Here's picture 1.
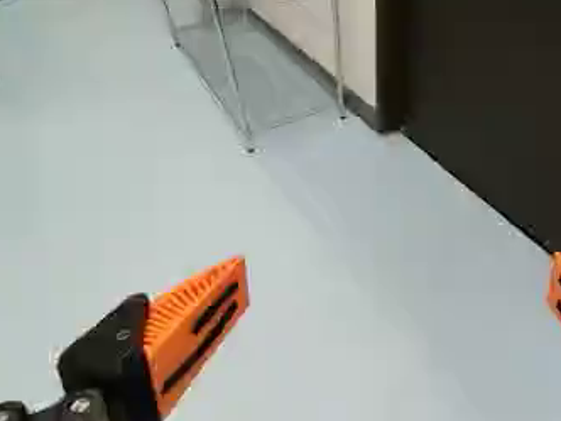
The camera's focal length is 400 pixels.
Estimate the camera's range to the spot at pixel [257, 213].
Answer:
roughly 1.35m
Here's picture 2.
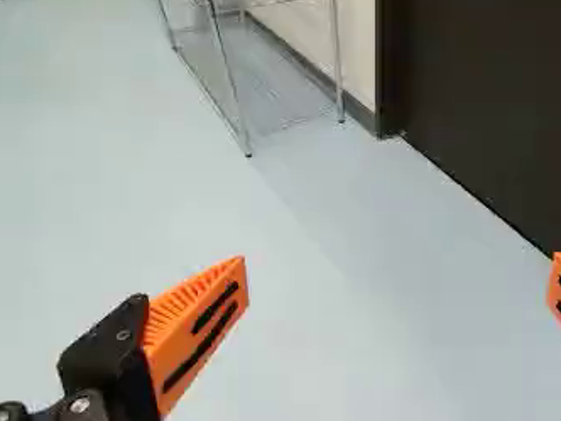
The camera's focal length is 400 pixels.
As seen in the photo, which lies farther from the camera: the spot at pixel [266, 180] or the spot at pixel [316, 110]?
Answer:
the spot at pixel [316, 110]
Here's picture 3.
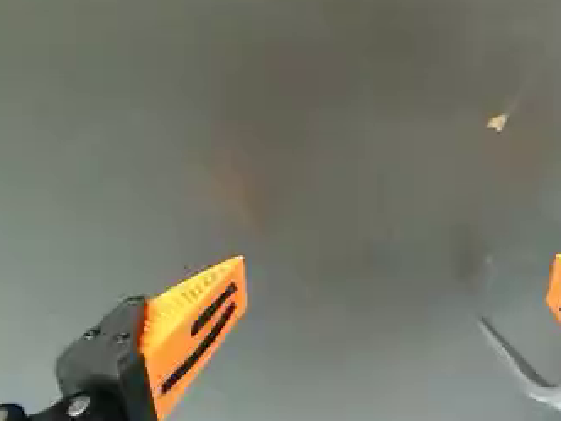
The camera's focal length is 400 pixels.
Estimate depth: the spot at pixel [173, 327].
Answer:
roughly 0.15m
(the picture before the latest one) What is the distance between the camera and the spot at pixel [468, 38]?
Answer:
roughly 0.97m
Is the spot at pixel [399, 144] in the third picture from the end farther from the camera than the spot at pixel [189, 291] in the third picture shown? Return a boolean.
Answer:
true
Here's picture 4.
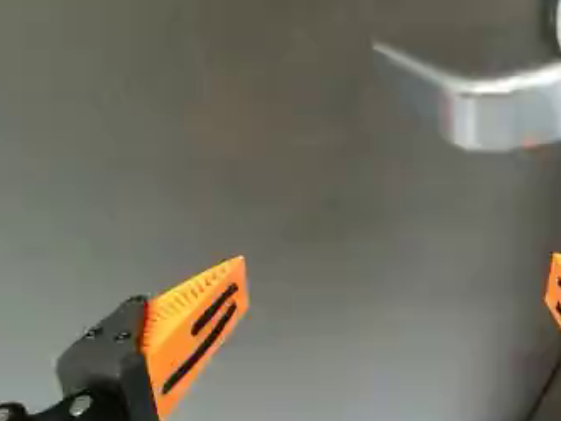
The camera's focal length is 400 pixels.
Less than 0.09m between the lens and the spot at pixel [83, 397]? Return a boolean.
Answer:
false
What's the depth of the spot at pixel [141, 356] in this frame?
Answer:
roughly 0.13m
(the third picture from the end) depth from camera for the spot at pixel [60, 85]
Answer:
roughly 2.29m
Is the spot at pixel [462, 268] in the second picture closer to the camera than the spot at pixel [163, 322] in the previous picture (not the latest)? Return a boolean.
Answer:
false
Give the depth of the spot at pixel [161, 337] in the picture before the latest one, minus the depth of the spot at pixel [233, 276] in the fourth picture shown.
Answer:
-0.04m
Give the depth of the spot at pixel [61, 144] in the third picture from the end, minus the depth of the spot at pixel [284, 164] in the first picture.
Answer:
0.34m
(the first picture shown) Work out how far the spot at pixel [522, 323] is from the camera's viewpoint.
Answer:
roughly 0.92m
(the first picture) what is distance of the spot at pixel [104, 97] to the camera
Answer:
roughly 2.11m
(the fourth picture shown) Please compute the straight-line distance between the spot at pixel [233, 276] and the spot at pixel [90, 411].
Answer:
roughly 0.07m
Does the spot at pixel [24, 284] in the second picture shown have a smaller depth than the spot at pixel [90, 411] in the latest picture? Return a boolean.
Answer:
false
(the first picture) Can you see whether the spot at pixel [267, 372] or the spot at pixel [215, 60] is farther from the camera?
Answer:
the spot at pixel [215, 60]
